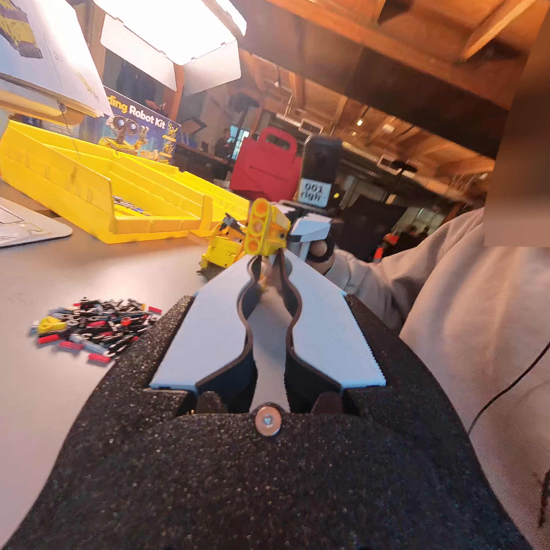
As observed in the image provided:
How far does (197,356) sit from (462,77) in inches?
186.51

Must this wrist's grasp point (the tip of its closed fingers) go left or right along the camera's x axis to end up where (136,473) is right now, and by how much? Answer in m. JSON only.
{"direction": "left", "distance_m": 0.026}

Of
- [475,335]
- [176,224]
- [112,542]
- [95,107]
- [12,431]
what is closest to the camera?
[112,542]

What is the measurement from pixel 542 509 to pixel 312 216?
0.868 ft

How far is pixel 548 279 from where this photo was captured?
7.76 inches

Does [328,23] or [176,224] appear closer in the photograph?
[176,224]

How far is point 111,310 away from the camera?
0.780ft

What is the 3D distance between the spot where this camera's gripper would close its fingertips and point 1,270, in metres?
0.296

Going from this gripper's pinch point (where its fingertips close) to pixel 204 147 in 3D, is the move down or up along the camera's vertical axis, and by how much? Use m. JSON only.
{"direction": "up", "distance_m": 2.375}

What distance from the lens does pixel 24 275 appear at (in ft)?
0.803

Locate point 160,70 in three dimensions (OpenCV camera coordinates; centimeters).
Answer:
(-30.4, -54.3, 61.1)

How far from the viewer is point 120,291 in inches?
11.10

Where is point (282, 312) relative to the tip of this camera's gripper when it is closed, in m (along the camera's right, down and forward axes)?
(0.013, 0.078, 0.242)

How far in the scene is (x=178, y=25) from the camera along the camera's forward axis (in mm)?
511

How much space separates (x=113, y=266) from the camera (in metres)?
0.320

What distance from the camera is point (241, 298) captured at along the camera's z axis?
95mm

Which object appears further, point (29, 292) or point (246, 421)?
point (29, 292)

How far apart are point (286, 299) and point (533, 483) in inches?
8.80

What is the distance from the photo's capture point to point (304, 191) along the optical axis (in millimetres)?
305

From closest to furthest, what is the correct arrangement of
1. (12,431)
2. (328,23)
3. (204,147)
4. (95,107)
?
1. (12,431)
2. (95,107)
3. (328,23)
4. (204,147)

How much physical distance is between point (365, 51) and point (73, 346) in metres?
4.561

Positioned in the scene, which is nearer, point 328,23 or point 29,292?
point 29,292

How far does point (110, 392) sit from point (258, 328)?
0.270 m

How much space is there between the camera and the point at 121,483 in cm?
4.3

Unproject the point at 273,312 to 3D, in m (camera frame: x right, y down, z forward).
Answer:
(-0.002, 0.062, 0.384)

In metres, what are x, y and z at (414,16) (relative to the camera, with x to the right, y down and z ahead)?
(1.779, -3.304, 2.946)

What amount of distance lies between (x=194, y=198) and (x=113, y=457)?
52.9 cm
